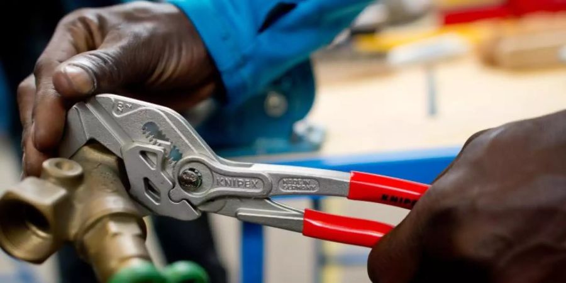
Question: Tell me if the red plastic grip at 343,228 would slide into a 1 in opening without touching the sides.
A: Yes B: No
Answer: A

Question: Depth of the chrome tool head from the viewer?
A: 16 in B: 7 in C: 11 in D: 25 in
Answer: A

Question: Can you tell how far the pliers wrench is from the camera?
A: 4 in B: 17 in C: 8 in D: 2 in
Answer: B

